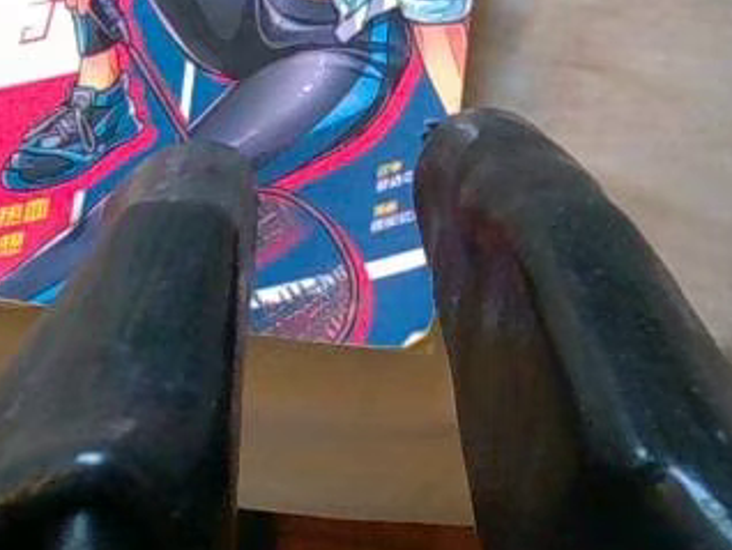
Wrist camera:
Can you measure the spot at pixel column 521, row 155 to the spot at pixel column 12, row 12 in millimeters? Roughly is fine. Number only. 200
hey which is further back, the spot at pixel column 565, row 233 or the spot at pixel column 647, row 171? spot at pixel column 647, row 171
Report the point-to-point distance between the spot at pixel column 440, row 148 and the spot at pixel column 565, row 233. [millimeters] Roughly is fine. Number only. 36
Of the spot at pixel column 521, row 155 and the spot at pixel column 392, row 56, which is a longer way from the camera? spot at pixel column 392, row 56
